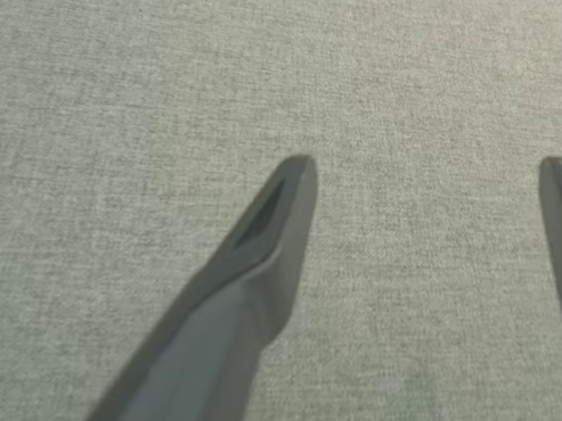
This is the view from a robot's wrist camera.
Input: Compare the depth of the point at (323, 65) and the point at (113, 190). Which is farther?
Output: The point at (323, 65).
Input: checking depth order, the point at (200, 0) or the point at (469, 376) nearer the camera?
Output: The point at (469, 376).
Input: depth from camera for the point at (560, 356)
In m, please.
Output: Roughly 0.150 m.
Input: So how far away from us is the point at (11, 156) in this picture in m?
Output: Roughly 0.167 m.
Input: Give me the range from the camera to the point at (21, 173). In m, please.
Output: Roughly 0.164 m.
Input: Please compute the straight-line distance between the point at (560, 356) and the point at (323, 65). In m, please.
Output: Roughly 0.125 m.
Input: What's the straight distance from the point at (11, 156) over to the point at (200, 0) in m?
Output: Roughly 0.088 m.
